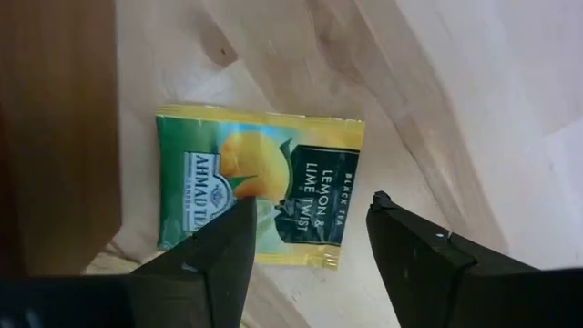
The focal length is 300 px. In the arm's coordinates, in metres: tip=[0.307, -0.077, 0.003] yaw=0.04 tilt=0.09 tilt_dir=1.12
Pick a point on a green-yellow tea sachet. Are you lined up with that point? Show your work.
Green-yellow tea sachet: pixel (260, 186)
Where the gripper would land: (315, 201)
Offset right in the image ≈ -0.022 m
Offset up in the image ≈ 0.007 m
Image right, in the arm's axes = (cos(yaw), sin(yaw)) = (cos(0.04), sin(0.04)) = (0.999, 0.040)
Image up, in the arm's axes = (-sin(yaw), cos(yaw)) = (-0.040, 0.999)
Move = offset right · image right + offset up · image up = -0.022 · (0.999, 0.040) + 0.007 · (-0.040, 0.999) = (-0.022, 0.006) m
Goal = tip + move = (0.307, -0.077) + (-0.022, 0.006) = (0.285, -0.071) m
Distance to move = √((-0.022)² + 0.006²) = 0.023 m
Lined up (within 0.02 m)? 0.023 ≥ 0.02, so no
